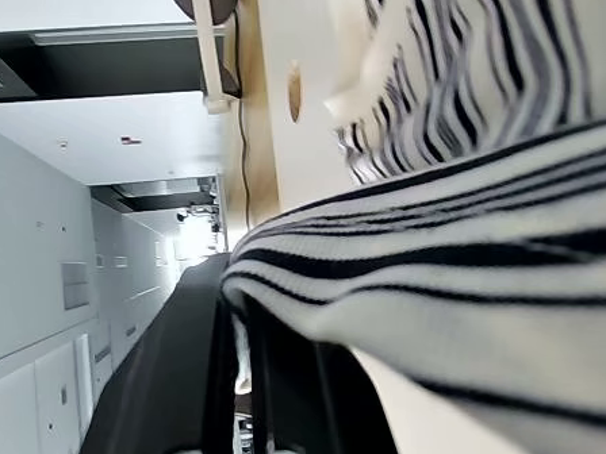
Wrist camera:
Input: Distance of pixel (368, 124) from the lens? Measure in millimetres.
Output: About 185 millimetres from the camera.
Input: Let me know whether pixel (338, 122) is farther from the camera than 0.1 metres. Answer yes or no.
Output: Yes
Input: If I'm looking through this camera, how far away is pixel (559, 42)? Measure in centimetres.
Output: Roughly 9 centimetres.
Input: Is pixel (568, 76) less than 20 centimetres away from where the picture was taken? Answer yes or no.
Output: Yes
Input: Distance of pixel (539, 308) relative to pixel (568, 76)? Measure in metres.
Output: Somewhere around 0.05 metres.
